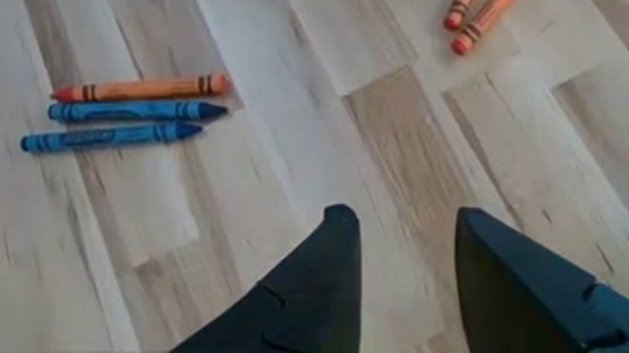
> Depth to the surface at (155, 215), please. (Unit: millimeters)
292 millimeters
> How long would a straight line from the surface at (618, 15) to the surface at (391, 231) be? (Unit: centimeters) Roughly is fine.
15 centimeters
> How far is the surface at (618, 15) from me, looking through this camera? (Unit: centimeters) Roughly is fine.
27 centimeters
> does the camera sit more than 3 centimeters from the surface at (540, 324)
Yes
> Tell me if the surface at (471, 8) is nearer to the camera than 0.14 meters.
No
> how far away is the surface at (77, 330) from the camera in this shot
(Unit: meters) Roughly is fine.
0.29 meters
